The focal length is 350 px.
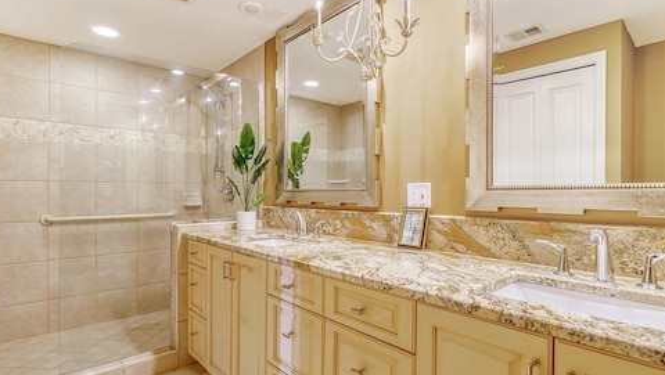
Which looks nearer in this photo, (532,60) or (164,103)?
(532,60)

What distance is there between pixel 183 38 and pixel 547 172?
2.51 metres

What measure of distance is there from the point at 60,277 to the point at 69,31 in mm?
1783

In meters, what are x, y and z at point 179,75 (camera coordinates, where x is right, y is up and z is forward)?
(-1.23, 0.91, 2.89)

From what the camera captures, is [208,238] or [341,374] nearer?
[341,374]

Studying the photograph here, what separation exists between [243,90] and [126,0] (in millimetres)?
953

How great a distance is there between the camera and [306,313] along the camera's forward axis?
127cm

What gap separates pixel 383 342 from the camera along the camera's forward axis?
102 centimetres

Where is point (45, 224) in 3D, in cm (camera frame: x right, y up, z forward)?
(-213, -28, 270)

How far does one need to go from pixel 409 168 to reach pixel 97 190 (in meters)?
2.39

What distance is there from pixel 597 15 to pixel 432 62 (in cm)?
61

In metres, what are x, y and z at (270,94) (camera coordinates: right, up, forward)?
(-0.45, 0.69, 2.62)

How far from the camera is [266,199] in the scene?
8.54 feet

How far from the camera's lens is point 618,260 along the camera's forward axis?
1025mm

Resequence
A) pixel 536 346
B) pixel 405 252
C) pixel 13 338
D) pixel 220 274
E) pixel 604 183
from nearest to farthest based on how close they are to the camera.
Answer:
pixel 536 346 < pixel 604 183 < pixel 405 252 < pixel 220 274 < pixel 13 338

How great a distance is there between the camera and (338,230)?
1956 mm

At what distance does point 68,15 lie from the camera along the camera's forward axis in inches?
89.9

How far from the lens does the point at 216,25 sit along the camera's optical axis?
2386 millimetres

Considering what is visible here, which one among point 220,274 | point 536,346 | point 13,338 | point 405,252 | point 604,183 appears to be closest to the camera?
point 536,346

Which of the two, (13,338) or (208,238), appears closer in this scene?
(208,238)

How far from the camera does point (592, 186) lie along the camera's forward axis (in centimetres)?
110

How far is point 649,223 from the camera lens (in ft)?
3.27

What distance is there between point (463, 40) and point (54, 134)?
9.69ft
